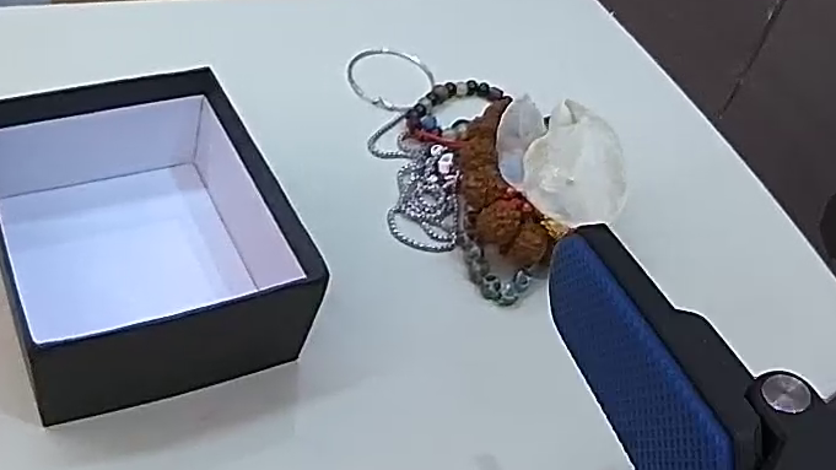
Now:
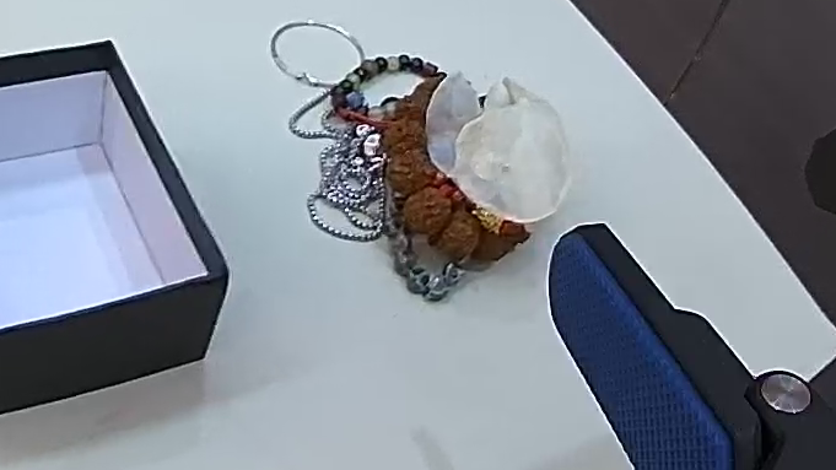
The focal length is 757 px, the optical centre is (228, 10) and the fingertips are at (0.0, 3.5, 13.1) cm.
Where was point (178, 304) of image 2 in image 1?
[276, 306]
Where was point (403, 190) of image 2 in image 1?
[476, 204]
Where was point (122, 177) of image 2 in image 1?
[216, 193]
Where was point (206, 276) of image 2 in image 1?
[305, 279]
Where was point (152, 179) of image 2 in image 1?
[251, 193]
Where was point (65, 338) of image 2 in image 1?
[169, 338]
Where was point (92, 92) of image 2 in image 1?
[190, 115]
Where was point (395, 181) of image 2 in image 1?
[469, 196]
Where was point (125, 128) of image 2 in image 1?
[222, 147]
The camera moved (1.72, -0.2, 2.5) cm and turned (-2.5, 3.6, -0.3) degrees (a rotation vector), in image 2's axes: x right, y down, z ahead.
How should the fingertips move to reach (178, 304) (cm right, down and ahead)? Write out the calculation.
Same point in image 1: (276, 306)
Lens distortion: too large to triangulate
Estimated depth ≈ 21.8 cm
Right of the camera ≈ -1.5 cm
Down from the camera ≈ 9.0 cm
From the fingertips = (right, down, depth) - fingertips = (-1.5, 9.0, 21.8) - (0.0, 3.5, 13.1) = (-1.5, 5.5, 8.7) cm
Would the fingertips close on that exact spot? no
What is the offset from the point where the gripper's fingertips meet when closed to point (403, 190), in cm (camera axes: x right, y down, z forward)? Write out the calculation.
Same point in image 1: (476, 204)
Lens distortion: too large to triangulate
Estimated depth ≈ 30.0 cm
Right of the camera ≈ 7.2 cm
Down from the camera ≈ 7.4 cm
From the fingertips = (right, down, depth) - fingertips = (7.2, 7.4, 30.0) - (0.0, 3.5, 13.1) = (7.2, 3.9, 16.9) cm
Would the fingertips close on that exact spot? no
